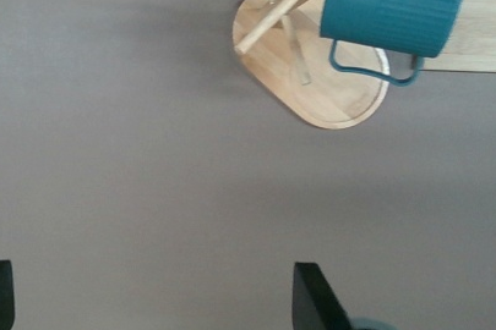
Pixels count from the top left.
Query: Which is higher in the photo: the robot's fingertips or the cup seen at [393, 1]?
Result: the cup seen at [393, 1]
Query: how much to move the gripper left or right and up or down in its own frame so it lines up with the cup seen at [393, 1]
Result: 6.5 in right, 5.0 in up
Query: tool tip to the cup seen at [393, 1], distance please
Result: 11.3 in
